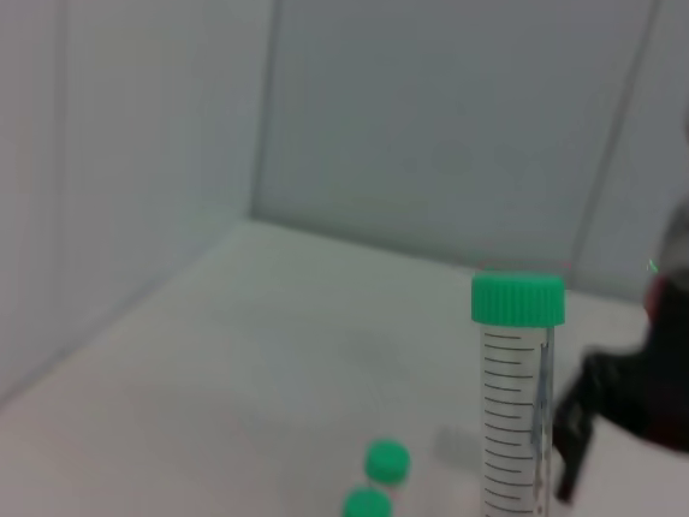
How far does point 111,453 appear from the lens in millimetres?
473

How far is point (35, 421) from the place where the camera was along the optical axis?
48.9 cm

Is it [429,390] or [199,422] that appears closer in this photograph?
[199,422]

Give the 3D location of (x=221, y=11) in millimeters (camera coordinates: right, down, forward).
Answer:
(-109, -220, 651)

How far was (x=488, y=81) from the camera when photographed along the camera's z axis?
0.773 metres

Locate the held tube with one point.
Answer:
(517, 420)

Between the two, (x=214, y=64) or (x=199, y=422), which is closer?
(x=199, y=422)

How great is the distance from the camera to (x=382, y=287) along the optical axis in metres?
0.770

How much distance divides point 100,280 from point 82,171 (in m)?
0.104

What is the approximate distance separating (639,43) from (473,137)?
0.601ft

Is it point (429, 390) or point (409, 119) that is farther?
point (409, 119)

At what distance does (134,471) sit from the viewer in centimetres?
46.3

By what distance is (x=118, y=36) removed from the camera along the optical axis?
50.1 cm

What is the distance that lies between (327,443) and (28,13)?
334 mm

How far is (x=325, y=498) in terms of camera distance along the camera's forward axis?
0.472m

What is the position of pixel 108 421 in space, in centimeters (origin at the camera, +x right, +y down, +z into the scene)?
(-16.1, 11.2, 50.3)

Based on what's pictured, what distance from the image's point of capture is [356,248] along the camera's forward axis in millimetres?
856

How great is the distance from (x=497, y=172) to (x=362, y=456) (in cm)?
40.6
